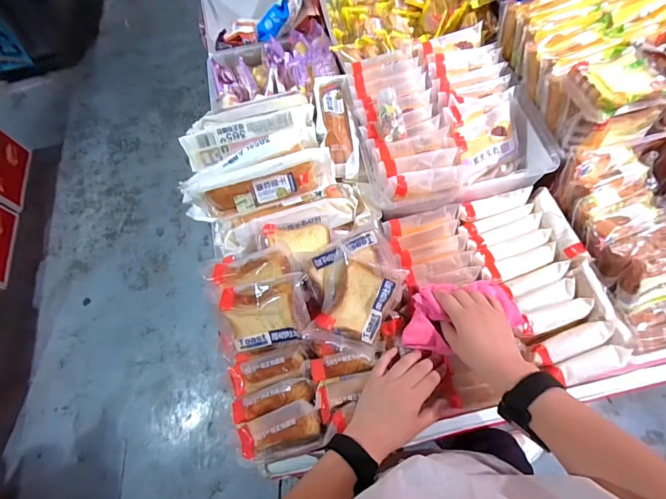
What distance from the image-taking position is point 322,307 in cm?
53.5

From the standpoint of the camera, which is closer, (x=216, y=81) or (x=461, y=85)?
(x=461, y=85)

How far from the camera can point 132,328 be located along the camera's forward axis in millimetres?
1387

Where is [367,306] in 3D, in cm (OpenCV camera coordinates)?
(4.9, 8.1, 51.9)

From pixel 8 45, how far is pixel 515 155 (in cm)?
266.8

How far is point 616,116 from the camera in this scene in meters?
0.534

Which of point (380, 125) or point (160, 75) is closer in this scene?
point (380, 125)

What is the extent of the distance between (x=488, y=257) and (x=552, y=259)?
0.095 metres

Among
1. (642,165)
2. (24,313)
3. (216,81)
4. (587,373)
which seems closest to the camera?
(587,373)

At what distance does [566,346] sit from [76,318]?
1.571 metres

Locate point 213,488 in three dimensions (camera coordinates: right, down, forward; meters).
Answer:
(-0.385, 0.772, 1.182)

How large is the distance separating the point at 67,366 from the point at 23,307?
12.35 inches

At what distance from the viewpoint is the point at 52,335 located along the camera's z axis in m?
1.338

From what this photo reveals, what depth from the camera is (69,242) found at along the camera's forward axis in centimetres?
154.1

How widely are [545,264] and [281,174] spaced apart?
1.444 ft

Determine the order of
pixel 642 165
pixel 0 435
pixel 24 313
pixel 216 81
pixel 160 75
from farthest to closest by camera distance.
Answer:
pixel 160 75 → pixel 24 313 → pixel 0 435 → pixel 216 81 → pixel 642 165

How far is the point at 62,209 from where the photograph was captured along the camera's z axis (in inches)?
63.66

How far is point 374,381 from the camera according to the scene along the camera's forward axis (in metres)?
0.492

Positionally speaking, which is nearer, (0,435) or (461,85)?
(461,85)

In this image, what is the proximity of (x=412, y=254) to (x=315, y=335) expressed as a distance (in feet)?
0.677

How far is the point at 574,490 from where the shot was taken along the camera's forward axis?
30.7 cm

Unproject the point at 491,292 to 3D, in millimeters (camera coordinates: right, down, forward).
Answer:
(232, 63, 535)

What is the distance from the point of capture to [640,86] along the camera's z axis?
0.511m
